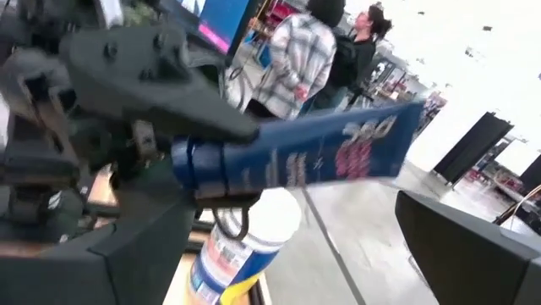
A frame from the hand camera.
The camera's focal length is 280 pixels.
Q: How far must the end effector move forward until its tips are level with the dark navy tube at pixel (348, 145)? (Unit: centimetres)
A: Around 0.6 cm
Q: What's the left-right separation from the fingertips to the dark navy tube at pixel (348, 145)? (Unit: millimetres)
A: Right 20 mm
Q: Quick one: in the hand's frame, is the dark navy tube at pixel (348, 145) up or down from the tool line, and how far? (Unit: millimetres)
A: Up 21 mm
